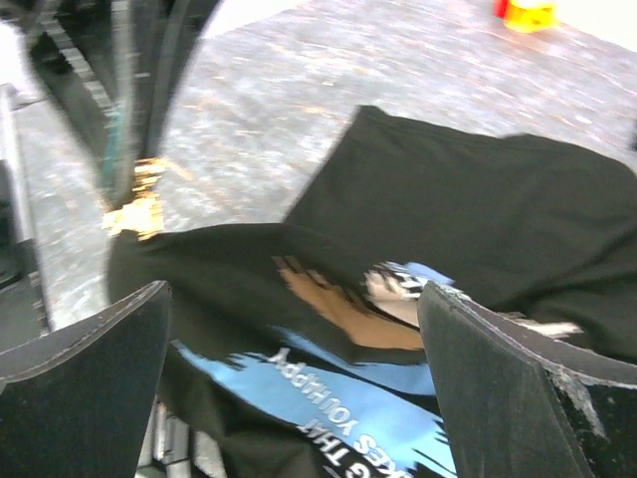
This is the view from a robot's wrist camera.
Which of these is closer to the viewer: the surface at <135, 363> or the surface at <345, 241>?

the surface at <135, 363>

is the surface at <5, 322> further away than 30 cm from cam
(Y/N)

Y

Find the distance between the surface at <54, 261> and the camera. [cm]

approx. 39.9 cm

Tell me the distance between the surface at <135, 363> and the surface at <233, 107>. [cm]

approx. 46.9 cm

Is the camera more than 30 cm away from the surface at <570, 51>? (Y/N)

Y

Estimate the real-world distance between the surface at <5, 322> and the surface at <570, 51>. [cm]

approx. 68.5 cm

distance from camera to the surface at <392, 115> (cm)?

approx. 49.3 cm

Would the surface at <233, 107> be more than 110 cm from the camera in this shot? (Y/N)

N

